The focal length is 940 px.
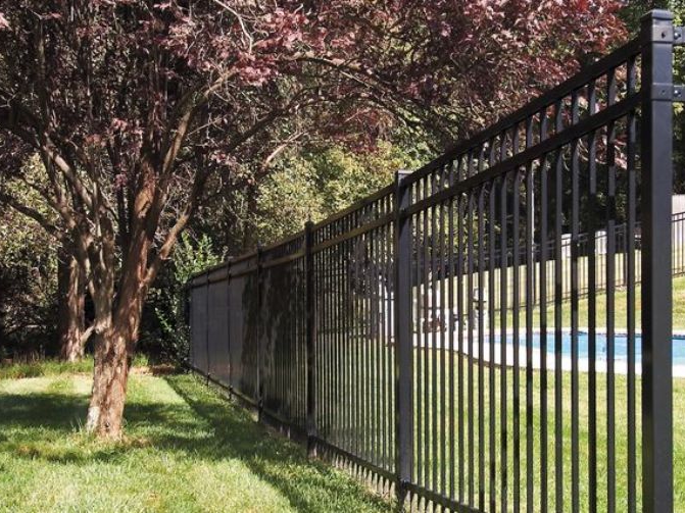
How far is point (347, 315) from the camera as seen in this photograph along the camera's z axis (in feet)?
20.7

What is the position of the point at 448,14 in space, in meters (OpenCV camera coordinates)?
(0.71, -1.63, 6.27)

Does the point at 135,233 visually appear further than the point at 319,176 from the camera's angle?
No

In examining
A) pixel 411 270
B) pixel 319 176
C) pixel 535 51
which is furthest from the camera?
pixel 319 176

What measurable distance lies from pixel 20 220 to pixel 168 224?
2.89 meters

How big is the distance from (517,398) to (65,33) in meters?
6.10

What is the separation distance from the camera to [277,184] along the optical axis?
2083 centimetres

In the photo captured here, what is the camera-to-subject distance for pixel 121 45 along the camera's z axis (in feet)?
26.7

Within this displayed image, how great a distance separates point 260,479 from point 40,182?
11578 millimetres

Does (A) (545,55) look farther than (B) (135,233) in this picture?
No

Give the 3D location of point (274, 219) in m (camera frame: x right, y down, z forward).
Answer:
(-1.58, -0.85, 21.73)

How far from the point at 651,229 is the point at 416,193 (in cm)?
260

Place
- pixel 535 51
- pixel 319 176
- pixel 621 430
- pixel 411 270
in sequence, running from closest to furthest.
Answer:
pixel 411 270 < pixel 535 51 < pixel 621 430 < pixel 319 176

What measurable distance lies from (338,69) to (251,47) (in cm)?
156

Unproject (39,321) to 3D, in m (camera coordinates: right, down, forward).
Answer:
(-9.06, 1.95, 28.36)

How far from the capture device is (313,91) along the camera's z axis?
850cm

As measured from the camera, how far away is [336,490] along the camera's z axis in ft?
19.3

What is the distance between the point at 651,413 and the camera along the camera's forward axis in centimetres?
258

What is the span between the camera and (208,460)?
7031 millimetres

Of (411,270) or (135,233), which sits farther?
(135,233)

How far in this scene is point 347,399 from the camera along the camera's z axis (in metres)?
6.38

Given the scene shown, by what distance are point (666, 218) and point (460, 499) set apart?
2.11 metres

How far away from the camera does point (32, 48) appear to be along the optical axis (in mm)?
8343
